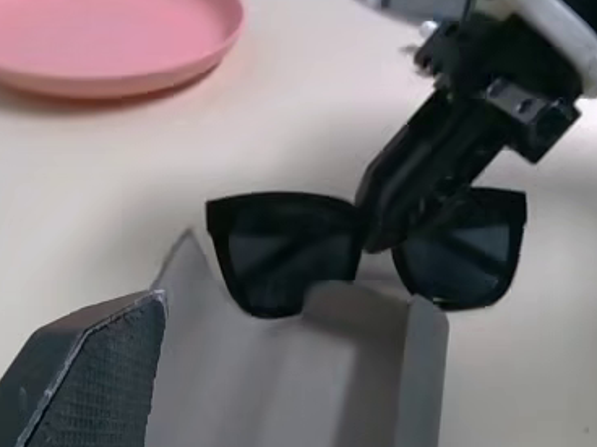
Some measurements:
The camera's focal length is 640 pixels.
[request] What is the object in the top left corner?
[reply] A pink plate or shallow dish.
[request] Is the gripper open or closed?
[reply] The gripper is open.
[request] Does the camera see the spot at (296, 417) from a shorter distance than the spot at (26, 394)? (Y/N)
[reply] N
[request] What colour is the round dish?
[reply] The round dish is pink.
